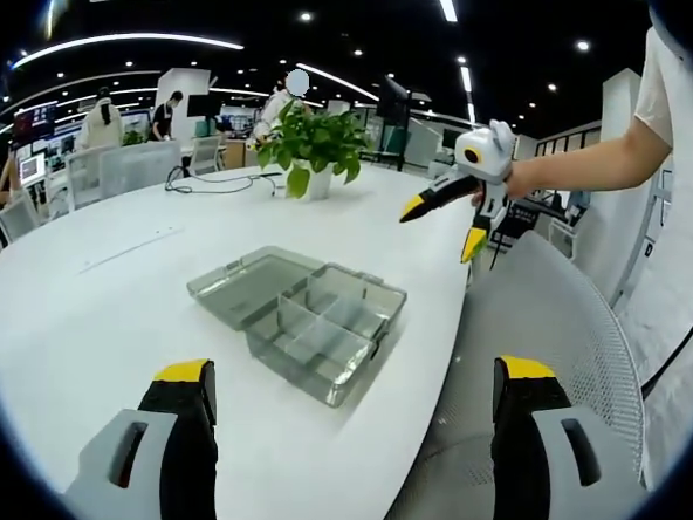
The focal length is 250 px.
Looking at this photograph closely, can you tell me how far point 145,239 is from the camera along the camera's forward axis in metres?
0.40

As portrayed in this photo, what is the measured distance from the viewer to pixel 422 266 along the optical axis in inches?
18.14

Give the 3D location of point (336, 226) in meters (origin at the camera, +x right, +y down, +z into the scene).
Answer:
(-0.024, -0.079, 0.582)

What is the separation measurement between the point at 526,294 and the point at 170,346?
42.1cm

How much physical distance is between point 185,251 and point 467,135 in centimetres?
49.7

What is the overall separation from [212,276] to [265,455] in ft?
0.75

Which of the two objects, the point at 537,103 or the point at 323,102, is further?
the point at 323,102

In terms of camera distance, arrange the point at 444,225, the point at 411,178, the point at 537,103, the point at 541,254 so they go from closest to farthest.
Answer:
the point at 541,254
the point at 444,225
the point at 411,178
the point at 537,103

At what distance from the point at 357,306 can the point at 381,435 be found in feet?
0.59

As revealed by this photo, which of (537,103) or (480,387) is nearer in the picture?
(480,387)

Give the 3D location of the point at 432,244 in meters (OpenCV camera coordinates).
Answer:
(0.208, -0.038, 0.572)

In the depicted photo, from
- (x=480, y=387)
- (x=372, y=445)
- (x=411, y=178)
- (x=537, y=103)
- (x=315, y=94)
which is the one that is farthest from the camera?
(x=315, y=94)

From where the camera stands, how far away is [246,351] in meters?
0.23

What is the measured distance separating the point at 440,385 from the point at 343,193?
764 millimetres

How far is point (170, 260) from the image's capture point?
13.88 inches

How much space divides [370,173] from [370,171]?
9.0cm

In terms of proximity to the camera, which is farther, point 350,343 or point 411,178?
point 411,178

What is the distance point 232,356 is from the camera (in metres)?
0.23

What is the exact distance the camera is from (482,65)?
269.0 centimetres

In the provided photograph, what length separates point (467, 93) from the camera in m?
3.85

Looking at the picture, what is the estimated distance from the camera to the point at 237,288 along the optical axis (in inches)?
11.33

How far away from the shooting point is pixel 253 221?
543mm

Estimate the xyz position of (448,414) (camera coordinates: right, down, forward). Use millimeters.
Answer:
(102, 156, 198)
